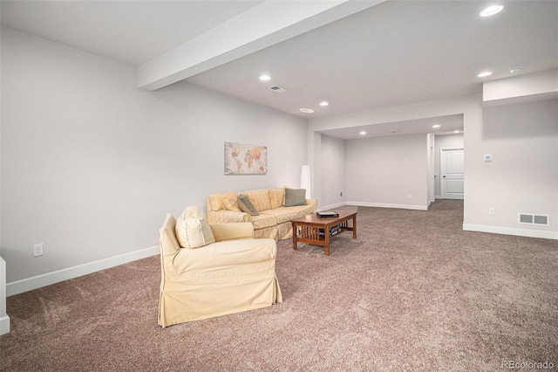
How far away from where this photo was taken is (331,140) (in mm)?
8508

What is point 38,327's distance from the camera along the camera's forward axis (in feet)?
6.81

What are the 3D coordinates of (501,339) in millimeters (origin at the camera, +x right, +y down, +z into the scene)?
(1558, 1070, 1847)

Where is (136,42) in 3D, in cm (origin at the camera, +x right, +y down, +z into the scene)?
(-161, -162, 299)

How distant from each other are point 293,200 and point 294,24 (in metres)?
3.74

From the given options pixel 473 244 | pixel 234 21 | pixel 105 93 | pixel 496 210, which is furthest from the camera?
pixel 496 210

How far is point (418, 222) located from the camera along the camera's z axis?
239 inches

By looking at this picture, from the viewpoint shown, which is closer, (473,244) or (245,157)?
(473,244)

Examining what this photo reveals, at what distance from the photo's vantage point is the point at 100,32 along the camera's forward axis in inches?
110

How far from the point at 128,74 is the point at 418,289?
172 inches

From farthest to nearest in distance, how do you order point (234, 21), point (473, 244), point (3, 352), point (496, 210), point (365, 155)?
point (365, 155) > point (496, 210) > point (473, 244) > point (234, 21) > point (3, 352)

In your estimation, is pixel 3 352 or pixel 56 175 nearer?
pixel 3 352

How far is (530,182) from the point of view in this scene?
4.63m

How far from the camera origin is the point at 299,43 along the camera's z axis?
2.99 m

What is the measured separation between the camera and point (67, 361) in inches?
66.2

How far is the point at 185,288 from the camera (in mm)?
2094

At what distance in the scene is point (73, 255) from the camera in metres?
3.12

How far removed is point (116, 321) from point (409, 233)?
4752mm

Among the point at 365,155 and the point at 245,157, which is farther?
the point at 365,155

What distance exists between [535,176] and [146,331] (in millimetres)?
6184

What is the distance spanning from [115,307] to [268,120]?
14.8ft

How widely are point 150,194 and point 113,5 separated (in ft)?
7.59

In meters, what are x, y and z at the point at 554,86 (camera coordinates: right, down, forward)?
(4.06, -1.46, 3.90)
